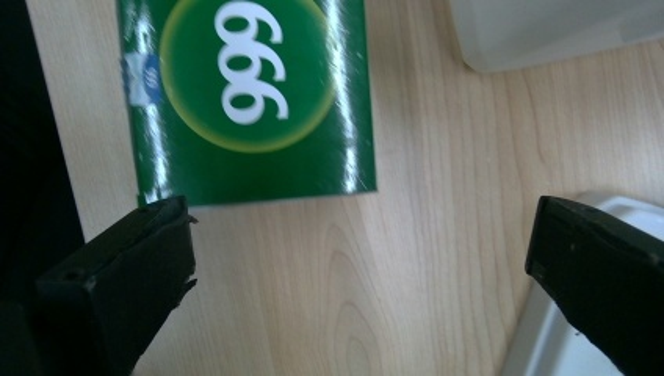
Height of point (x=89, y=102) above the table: 0 cm
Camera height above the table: 18 cm
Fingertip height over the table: 7 cm
